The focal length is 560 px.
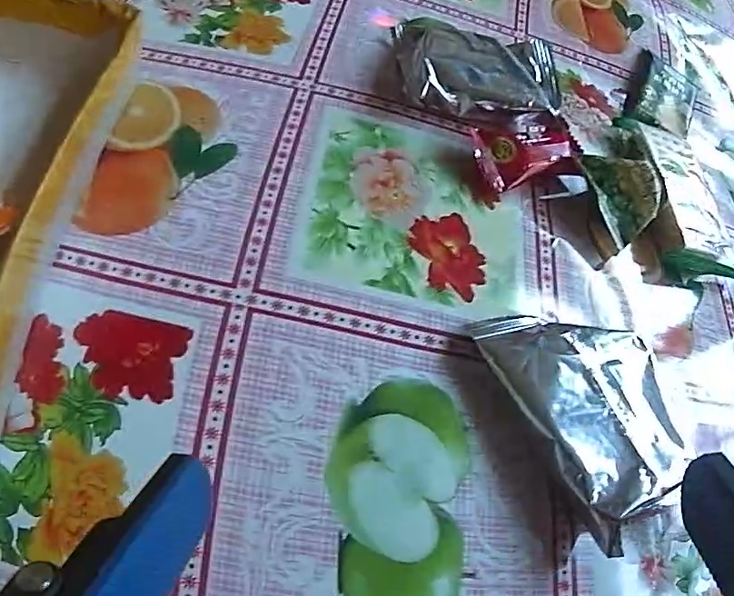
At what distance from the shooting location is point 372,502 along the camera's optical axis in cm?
16.7

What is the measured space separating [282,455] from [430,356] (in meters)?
0.07

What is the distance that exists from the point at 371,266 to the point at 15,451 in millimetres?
144

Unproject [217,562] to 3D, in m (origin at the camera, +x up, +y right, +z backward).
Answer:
(-0.076, -0.045, -0.146)

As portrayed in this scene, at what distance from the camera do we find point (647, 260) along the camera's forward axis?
0.26m

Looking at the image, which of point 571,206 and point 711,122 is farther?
point 711,122

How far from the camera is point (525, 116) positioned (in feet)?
0.85

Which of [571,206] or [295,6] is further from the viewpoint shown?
[295,6]

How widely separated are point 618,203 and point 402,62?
0.13 meters

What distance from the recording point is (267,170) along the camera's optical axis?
224mm

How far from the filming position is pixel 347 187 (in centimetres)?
23.0

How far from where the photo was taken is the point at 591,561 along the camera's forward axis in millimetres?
172

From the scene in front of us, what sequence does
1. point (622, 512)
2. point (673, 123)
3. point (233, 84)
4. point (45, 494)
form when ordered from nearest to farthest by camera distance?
1. point (45, 494)
2. point (622, 512)
3. point (233, 84)
4. point (673, 123)

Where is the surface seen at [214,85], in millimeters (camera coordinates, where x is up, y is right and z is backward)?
(98, -73, -243)

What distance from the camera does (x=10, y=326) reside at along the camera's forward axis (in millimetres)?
141

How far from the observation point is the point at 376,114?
0.26m

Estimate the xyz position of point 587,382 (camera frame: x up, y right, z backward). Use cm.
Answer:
(-3.0, 7.7, -18.5)

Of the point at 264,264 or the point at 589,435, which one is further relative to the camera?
the point at 264,264

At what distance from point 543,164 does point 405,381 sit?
0.13m

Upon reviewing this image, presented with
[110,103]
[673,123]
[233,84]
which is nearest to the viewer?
[110,103]

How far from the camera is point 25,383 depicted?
15.6 cm

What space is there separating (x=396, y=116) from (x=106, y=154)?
0.14 m

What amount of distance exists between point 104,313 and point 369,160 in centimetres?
12.9
